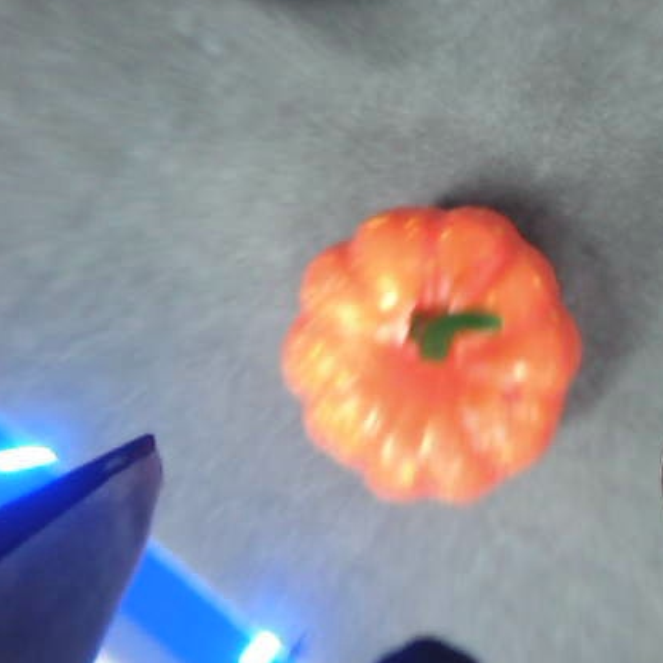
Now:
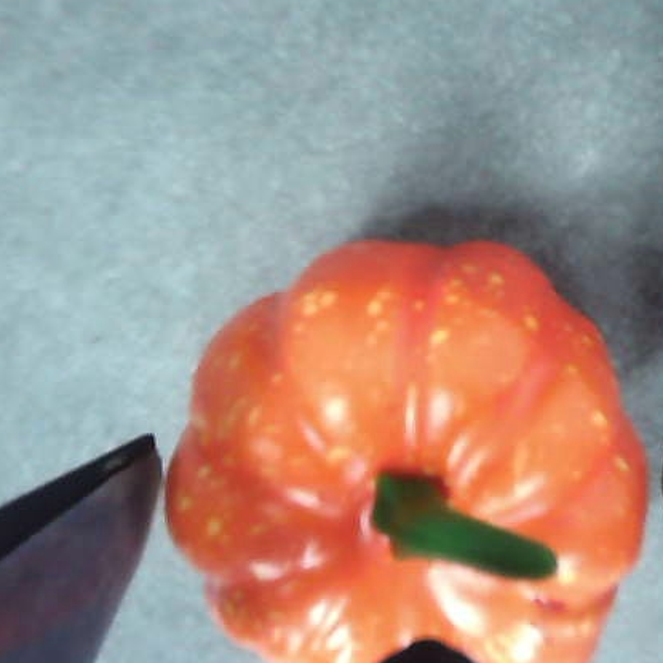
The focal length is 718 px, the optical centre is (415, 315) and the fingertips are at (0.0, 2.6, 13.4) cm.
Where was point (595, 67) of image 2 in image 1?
[546, 113]
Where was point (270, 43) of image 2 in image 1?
[349, 107]
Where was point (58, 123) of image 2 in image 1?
[214, 159]
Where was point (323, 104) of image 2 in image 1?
[380, 142]
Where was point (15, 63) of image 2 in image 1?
[189, 123]
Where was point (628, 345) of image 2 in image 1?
[580, 284]
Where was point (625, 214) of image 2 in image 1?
[568, 202]
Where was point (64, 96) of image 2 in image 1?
[220, 143]
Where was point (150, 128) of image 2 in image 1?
[273, 160]
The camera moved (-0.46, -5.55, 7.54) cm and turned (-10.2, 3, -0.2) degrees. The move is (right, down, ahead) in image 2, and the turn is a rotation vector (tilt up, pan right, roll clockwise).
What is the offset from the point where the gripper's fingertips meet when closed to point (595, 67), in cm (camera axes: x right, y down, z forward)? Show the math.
Match in image 1: (546, 113)
Lens distortion: small
With the camera's turn undone = (546, 113) rotated by (10.2, -3, 0.2) degrees = (516, -31)
Shift in y = -31 - 67 = -98 px
Pixels from centre = -31 - 315 = -346 px
Depth = (focal length × move down - pixels from centre × move ahead) / shift = (718 × (-5.55) - (-346) × 7.54) / (-98) = (-3984.9 - (-2608.84)) / (-98) = -1376.06 / (-98) = 14.0 cm
Right of the camera = (x - centre x) × depth / focal length = (595 - 415) × 14.0 / 718 = 3.5 cm
Down from the camera = (y - centre y) × depth / focal length = (67 - 315) × 14.0 / 718 = -4.8 cm
Offset = (right, down, depth) - fingertips = (3.5, -4.8, 14.0) - (0.0, 2.6, 13.4) = (3.5, -7.4, 0.6) cm
Would closing now pinch that exact spot? no
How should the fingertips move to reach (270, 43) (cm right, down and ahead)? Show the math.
Match in image 1: (349, 107)
Lens distortion: small
With the camera's turn undone = (349, 107) rotated by (10.2, -3, 0.2) degrees = (306, -43)
Shift in y = -43 - 43 = -86 px
Pixels from centre = -43 - 315 = -358 px
Depth = (focal length × move down - pixels from centre × move ahead) / shift = (718 × (-5.55) - (-358) × 7.54) / (-86) = (-3984.9 - (-2699.32)) / (-86) = -1285.58 / (-86) = 14.9 cm
Right of the camera = (x - centre x) × depth / focal length = (270 - 415) × 14.9 / 718 = -3.0 cm
Down from the camera = (y - centre y) × depth / focal length = (43 - 315) × 14.9 / 718 = -5.6 cm
Offset = (right, down, depth) - fingertips = (-3.0, -5.6, 14.9) - (0.0, 2.6, 13.4) = (-3.0, -8.2, 1.5) cm
Would closing now pinch that exact spot? no
